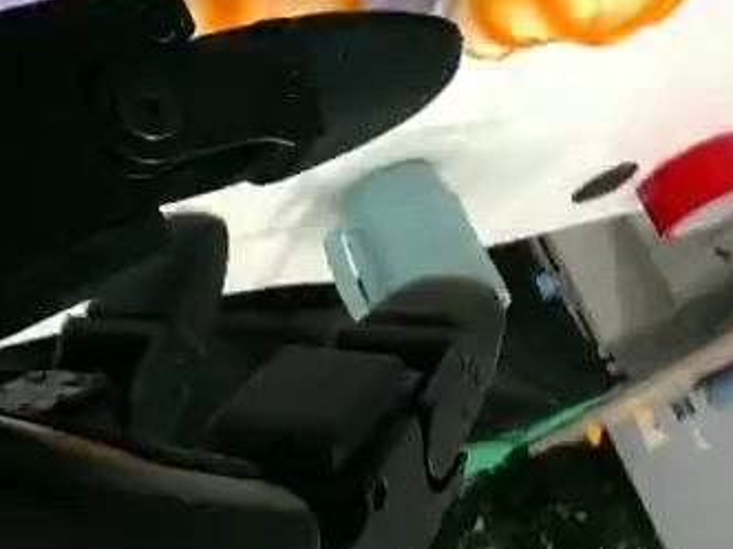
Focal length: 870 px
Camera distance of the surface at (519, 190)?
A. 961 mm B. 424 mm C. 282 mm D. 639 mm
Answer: D. 639 mm
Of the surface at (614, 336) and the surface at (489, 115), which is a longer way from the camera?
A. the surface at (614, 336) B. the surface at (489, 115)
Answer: A. the surface at (614, 336)
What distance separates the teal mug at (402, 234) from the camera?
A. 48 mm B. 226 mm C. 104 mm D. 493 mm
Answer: D. 493 mm
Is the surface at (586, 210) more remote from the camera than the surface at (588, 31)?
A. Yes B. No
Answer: A. Yes
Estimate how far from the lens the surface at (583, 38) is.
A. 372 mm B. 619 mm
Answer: A. 372 mm
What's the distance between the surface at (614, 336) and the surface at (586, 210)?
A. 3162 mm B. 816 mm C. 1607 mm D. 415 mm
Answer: C. 1607 mm
